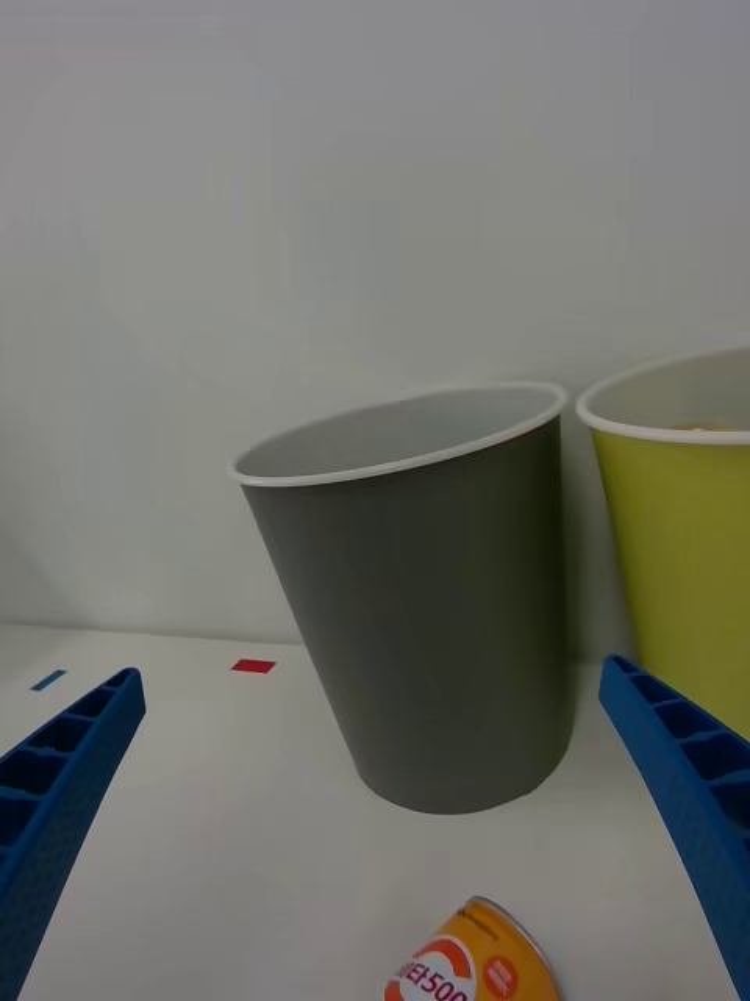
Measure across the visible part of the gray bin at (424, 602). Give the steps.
True size ≈ 28.2 cm
Edge pixels: (393, 403), (474, 811)
Size in the image = sqrt((474 - 393)^2 + (811 - 403)^2) = 416 px
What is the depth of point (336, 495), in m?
0.298
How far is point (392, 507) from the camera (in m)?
0.295
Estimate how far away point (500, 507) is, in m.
0.307
